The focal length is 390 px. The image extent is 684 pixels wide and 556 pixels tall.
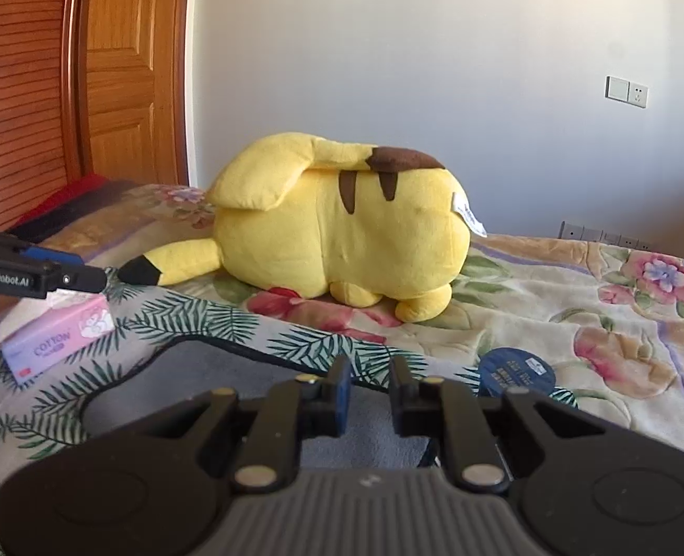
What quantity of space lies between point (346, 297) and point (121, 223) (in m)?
0.527

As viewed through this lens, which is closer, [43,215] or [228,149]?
[43,215]

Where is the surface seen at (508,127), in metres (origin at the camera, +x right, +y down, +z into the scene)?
(0.599, -0.551, 1.245)

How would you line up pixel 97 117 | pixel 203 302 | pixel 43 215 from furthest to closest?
pixel 97 117, pixel 43 215, pixel 203 302

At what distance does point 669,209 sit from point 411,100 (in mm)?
1116

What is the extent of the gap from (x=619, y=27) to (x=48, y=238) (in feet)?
5.913

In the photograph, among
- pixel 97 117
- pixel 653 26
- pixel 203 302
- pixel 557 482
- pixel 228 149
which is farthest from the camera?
pixel 228 149

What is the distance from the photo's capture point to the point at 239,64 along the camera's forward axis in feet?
4.990

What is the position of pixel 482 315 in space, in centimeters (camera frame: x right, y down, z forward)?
(19.5, 5.3, 51.3)

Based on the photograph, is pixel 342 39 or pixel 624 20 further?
pixel 342 39

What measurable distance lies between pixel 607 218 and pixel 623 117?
40.2 centimetres

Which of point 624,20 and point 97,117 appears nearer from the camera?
point 624,20

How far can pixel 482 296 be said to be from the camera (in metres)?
0.553

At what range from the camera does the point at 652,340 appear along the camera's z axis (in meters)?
0.435

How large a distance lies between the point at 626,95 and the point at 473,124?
2.023 ft

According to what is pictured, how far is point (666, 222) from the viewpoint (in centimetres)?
111.0

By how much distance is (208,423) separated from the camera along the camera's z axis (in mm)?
73

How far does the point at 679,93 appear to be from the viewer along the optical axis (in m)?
0.886

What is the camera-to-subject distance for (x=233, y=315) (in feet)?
1.539

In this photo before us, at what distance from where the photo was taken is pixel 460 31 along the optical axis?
3.776 feet

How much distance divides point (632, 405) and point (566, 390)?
0.095 m

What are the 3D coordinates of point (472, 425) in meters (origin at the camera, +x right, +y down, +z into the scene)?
(0.026, 0.030, 0.070)

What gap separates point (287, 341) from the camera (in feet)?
1.414
